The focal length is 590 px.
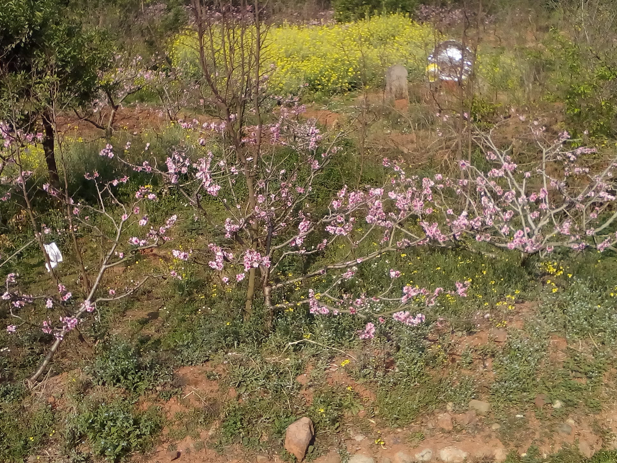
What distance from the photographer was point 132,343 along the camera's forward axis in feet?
15.6

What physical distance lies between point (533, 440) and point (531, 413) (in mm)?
241

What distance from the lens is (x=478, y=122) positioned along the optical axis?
8.49 m

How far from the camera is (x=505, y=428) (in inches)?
166

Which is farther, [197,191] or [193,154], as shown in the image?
[193,154]

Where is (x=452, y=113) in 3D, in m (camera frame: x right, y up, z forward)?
(2.07, 1.70, 8.61)

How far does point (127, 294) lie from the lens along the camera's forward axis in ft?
14.5

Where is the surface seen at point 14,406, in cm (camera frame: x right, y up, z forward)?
(-210, -125, 411)

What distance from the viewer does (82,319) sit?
4735mm

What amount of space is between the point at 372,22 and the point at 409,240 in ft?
38.4

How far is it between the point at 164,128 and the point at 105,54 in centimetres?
253

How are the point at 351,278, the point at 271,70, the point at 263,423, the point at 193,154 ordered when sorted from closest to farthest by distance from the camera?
1. the point at 263,423
2. the point at 351,278
3. the point at 193,154
4. the point at 271,70

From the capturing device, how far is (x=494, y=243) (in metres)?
5.35

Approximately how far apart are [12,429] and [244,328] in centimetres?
181

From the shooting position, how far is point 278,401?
427cm

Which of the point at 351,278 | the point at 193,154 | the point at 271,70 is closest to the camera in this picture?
the point at 351,278

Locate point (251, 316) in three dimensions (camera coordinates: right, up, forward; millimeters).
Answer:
(-476, -701, 4872)

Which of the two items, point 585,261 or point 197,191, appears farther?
point 585,261

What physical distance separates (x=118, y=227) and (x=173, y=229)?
105 cm

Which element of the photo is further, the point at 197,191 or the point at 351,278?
the point at 351,278

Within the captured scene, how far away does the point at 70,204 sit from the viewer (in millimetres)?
4615

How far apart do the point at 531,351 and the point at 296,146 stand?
359 cm

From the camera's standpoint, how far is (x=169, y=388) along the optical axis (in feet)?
14.2
